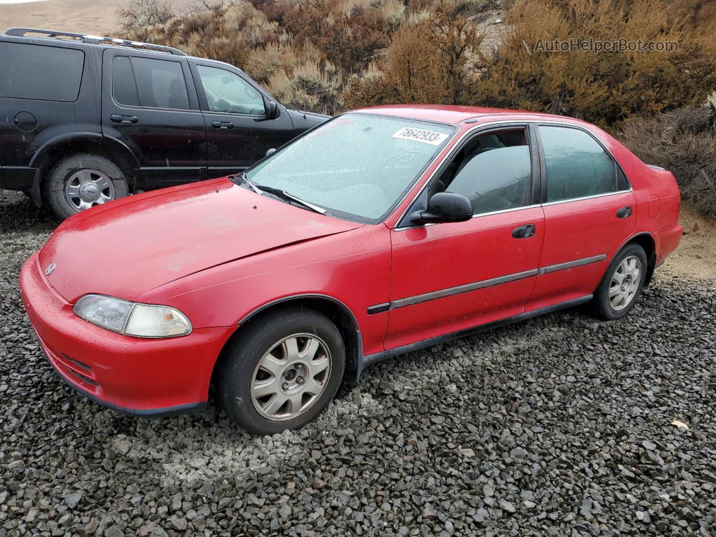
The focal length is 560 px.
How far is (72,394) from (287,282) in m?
1.48

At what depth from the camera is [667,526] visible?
255cm

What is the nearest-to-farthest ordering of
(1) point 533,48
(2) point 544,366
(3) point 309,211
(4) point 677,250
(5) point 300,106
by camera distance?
(3) point 309,211
(2) point 544,366
(4) point 677,250
(1) point 533,48
(5) point 300,106

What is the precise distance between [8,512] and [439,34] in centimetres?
990

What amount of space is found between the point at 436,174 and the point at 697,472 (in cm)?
208

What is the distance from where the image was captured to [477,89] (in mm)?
9133

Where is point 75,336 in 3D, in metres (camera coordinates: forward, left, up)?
(2.50, 1.26, -0.30)

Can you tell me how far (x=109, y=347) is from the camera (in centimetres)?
242

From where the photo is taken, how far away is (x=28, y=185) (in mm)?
5582

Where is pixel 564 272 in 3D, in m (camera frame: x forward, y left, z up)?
(3.95, -1.45, -0.03)

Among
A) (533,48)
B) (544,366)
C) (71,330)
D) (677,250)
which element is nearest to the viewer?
(71,330)

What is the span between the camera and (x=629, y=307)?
15.3ft

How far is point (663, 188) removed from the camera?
4.54 metres

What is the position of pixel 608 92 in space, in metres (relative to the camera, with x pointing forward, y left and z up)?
(8.73, -3.90, 2.73)

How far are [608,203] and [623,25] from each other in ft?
22.2

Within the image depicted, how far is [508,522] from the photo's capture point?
252 cm

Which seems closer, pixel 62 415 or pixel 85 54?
pixel 62 415

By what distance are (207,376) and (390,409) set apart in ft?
3.72

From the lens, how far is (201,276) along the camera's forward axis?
253 cm

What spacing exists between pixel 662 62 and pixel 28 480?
942 centimetres

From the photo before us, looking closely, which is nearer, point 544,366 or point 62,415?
point 62,415

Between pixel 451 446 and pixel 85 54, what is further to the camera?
pixel 85 54

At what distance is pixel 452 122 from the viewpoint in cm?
349
